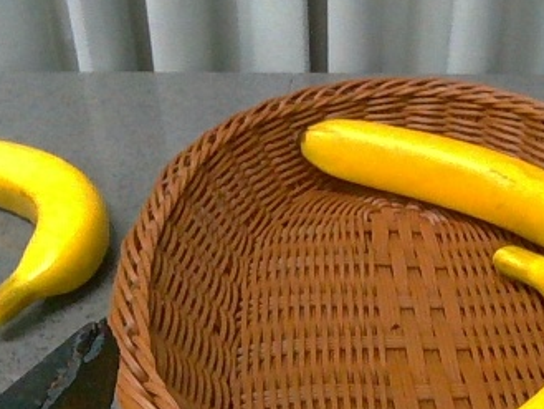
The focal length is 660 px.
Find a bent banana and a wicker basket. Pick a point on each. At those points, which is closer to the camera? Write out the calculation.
Bent banana: pixel (477, 181), depth ≈ 36.5 cm
Wicker basket: pixel (321, 333), depth ≈ 31.0 cm
Compare the depths: 31.0 < 36.5
Answer: wicker basket
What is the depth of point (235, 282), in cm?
33.7
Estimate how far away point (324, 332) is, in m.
0.311
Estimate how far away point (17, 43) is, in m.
0.659
